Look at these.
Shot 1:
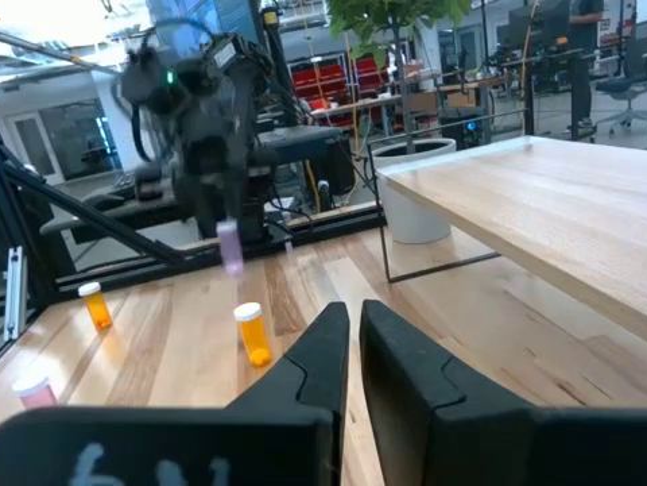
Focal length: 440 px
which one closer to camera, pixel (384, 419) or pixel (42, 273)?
Pixel (384, 419)
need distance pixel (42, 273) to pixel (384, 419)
78.6 cm
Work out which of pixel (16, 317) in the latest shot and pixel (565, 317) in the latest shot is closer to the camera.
Pixel (565, 317) in the latest shot
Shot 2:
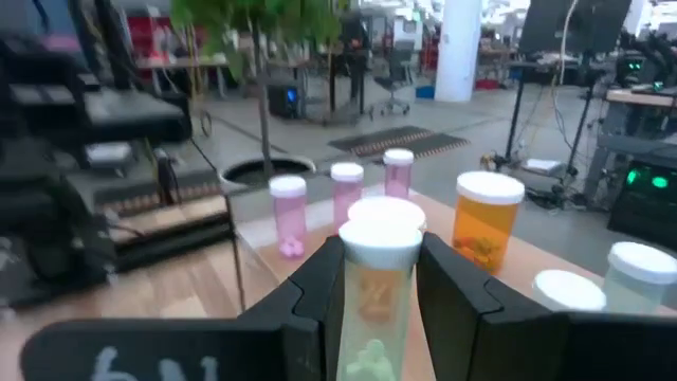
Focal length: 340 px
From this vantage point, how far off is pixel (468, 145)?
344.7 cm
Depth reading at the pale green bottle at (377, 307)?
10.8 cm
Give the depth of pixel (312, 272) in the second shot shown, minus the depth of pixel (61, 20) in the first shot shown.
-346.3 cm
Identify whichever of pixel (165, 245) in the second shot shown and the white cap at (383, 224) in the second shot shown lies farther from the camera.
Pixel (165, 245) in the second shot shown
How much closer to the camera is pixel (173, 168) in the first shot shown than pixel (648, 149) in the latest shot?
128.0 cm
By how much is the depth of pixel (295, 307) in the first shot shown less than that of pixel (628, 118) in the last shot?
136.3 cm
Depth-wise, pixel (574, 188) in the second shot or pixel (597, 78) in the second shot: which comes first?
Pixel (597, 78) in the second shot
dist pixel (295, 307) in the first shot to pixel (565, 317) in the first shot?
29.9 cm
